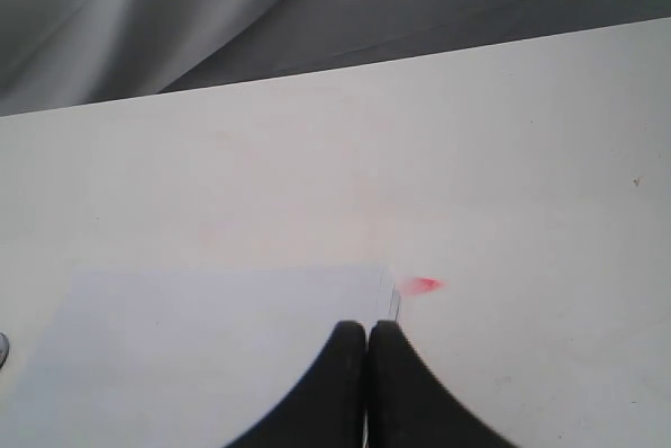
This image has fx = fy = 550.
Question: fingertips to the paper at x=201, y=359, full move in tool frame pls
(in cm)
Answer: Measured from the fingertips in the gripper's own frame, the paper at x=201, y=359 lies 12.1 centimetres to the left, 16.8 centimetres down and 27.4 centimetres forward.

